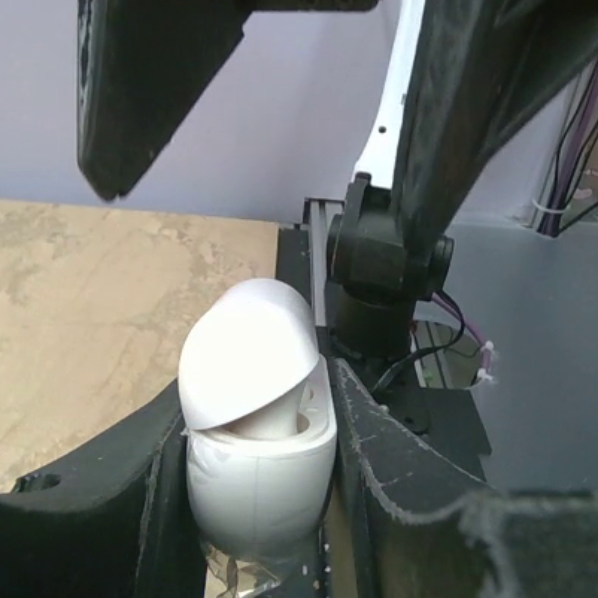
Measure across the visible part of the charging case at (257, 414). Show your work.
Real size ≈ 4.6 cm
Edges: (246, 283), (271, 558)
Size in pixels = √((271 - 246)² + (558 - 283)²) = 276 px
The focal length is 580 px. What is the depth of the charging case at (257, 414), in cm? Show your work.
Depth = focal length · real size / size in pixels = 580 · 4.6 / 276 = 9.7 cm
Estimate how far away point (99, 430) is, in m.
0.41
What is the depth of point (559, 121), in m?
0.68
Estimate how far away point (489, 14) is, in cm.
9.1
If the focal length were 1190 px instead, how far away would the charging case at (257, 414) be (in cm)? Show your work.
Depth = focal length · real size / size in pixels = 1190 · 4.6 / 276 = 19.8 cm
